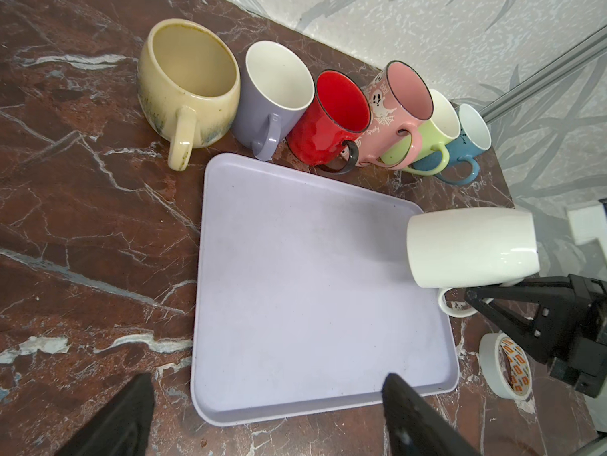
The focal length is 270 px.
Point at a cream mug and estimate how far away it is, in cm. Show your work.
Pixel: (179, 109)
Endpoints: (142, 109), (237, 64)
Size in pixels = sqrt((237 - 142)^2 + (109 - 64)^2) = 105 px
True size: about 10.5 cm
Distance = focal length * true size / size in pixels = 270 * 10.5 / 105 = 27.0 cm
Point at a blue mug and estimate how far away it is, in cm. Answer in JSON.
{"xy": [468, 149], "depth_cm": 43.5}
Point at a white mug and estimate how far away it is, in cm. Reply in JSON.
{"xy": [470, 250], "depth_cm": 27.8}
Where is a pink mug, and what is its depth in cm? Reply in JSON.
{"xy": [385, 117], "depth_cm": 35.4}
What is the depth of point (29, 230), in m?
0.234
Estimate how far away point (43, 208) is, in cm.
24.3
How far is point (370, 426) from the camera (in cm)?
31.8
